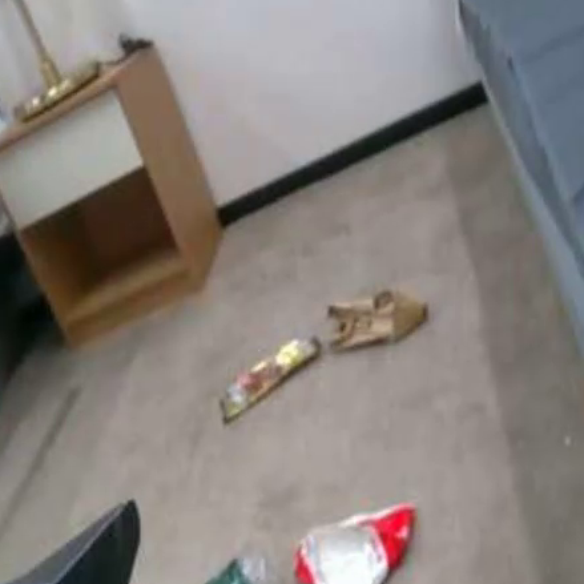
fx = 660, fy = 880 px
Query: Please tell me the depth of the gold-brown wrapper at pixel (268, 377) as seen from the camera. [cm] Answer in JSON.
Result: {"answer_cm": 120.3}
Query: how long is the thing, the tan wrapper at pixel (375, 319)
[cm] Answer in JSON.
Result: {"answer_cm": 17.3}
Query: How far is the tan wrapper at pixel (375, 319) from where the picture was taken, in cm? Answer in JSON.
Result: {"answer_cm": 114.7}
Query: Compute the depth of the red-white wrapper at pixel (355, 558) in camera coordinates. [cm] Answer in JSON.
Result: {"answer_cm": 79.7}
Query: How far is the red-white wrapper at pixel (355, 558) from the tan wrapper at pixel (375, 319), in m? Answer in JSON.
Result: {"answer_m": 0.424}
